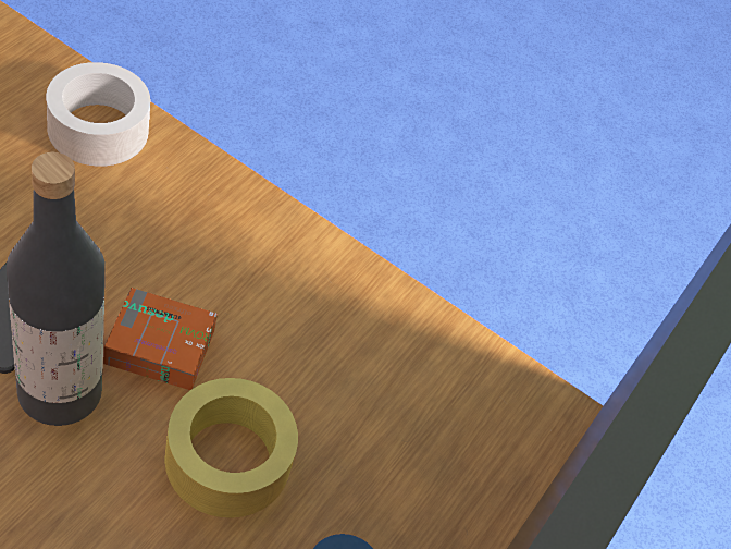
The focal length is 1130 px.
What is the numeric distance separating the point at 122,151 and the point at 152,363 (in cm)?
27.5

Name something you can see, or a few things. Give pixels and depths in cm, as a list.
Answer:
- bottle [57, 303]: 86.4 cm

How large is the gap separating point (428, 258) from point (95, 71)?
4.141ft

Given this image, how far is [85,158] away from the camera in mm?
1192

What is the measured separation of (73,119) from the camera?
1171mm

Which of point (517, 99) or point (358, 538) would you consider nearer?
point (358, 538)

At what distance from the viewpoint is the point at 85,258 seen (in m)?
0.863

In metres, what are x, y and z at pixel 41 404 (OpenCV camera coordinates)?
(-0.283, 0.114, 0.981)

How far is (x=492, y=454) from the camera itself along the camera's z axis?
108.0 centimetres

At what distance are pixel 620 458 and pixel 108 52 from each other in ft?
7.769

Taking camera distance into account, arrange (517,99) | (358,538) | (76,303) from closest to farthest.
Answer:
(76,303)
(358,538)
(517,99)

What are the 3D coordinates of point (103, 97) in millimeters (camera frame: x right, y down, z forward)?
(-290, -196, 1248)

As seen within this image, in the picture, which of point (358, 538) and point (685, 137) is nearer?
point (358, 538)

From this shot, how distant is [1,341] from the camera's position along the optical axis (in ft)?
3.411

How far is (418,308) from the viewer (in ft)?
3.837

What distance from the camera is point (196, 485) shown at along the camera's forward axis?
0.955 m

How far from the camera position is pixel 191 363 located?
104.1 cm

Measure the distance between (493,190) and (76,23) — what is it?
40.99 inches
